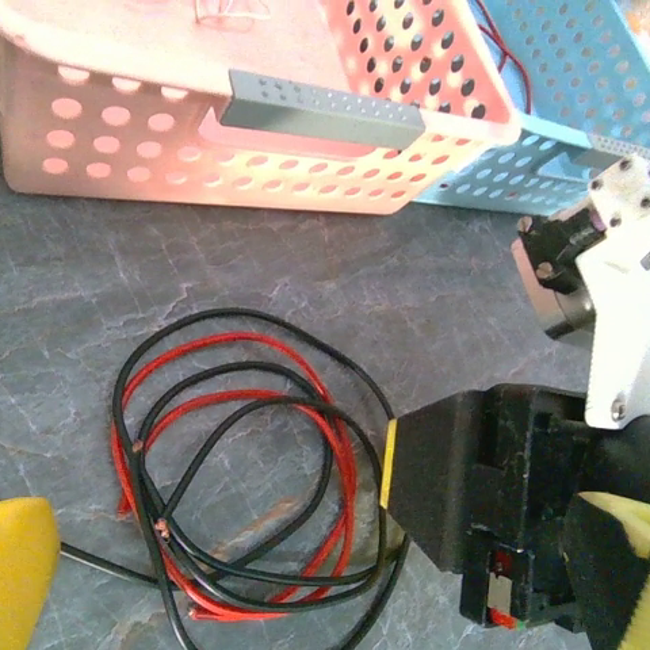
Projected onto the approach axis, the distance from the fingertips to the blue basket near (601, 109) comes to 363 millimetres.
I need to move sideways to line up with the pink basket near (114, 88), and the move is 58 millimetres to the left.
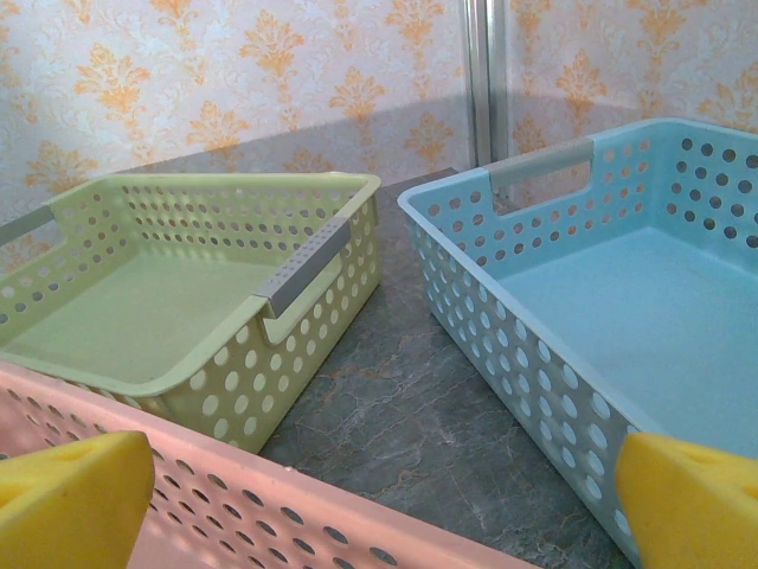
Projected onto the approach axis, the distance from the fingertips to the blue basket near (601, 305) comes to 186 millimetres.
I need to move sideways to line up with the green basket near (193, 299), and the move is 155 millimetres to the left.
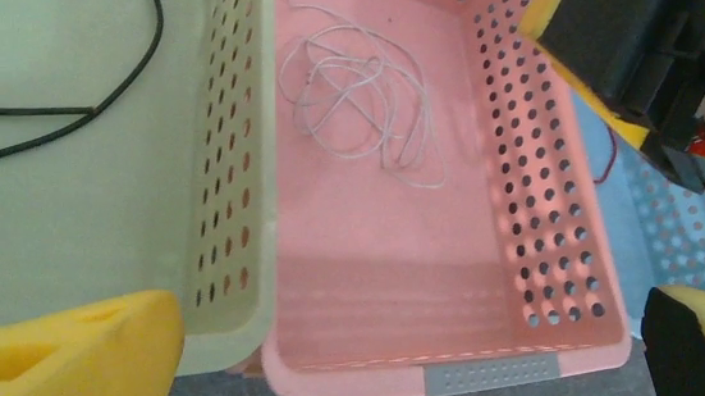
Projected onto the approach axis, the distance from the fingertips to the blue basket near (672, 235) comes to 305 millimetres.
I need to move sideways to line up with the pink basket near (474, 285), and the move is 42 millimetres to the right.
